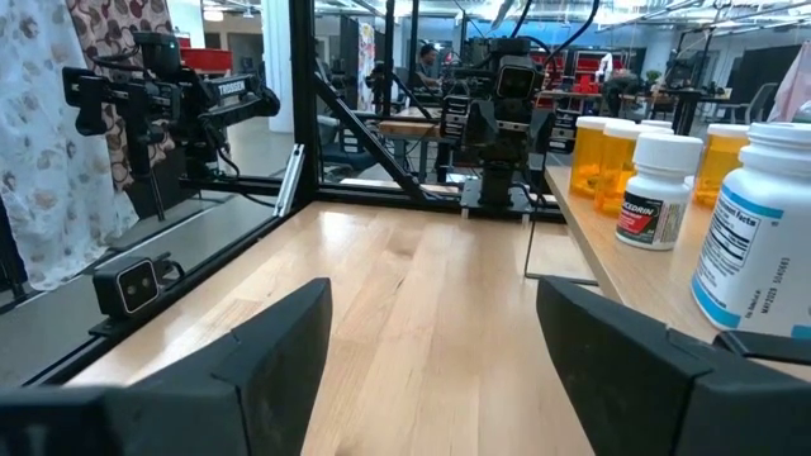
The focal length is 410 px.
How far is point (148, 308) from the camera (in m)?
0.417
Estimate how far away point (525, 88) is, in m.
0.554
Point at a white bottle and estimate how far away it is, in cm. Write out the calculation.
Position in the image: (665, 152)
Edges: (644, 247), (671, 136)
Apparent size = √((671 - 644)² + (247 - 136)²) = 114 px
Actual size ≈ 6.8 cm
Distance from the camera = focal length · actual size / apparent size = 410 · 6.8 / 114 = 24.5 cm
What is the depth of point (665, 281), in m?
0.216
